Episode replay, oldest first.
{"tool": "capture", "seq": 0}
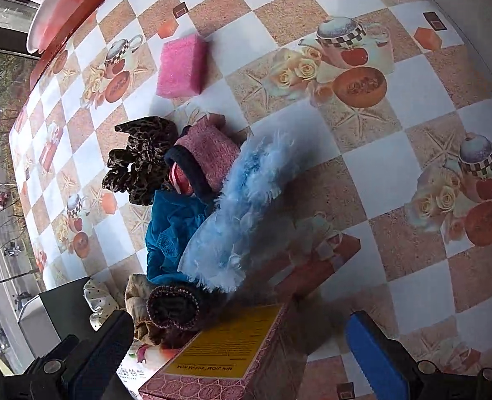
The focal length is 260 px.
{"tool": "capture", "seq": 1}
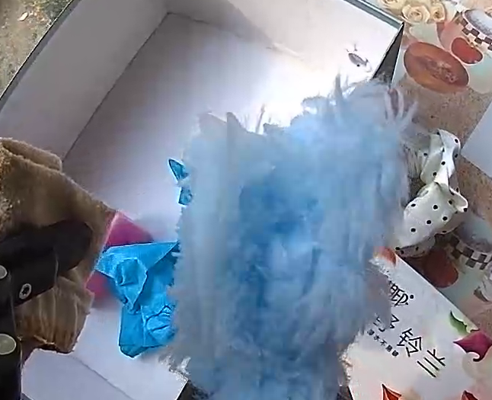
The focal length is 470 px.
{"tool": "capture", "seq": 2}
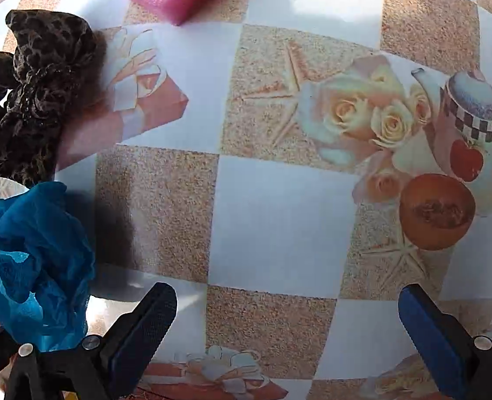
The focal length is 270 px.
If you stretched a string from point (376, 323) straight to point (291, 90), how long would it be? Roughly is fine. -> 5 inches
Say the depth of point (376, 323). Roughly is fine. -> 5 inches
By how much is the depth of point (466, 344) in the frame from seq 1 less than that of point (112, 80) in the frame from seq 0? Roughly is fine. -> 3 inches
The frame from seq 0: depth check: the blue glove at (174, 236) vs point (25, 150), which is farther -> point (25, 150)
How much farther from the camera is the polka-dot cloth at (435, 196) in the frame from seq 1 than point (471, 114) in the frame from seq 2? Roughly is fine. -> 6 inches
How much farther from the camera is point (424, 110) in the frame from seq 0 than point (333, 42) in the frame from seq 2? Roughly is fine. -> 3 inches
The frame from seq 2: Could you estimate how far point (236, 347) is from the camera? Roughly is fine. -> 5 inches
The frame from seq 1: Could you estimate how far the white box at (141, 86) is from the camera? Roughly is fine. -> 14 inches
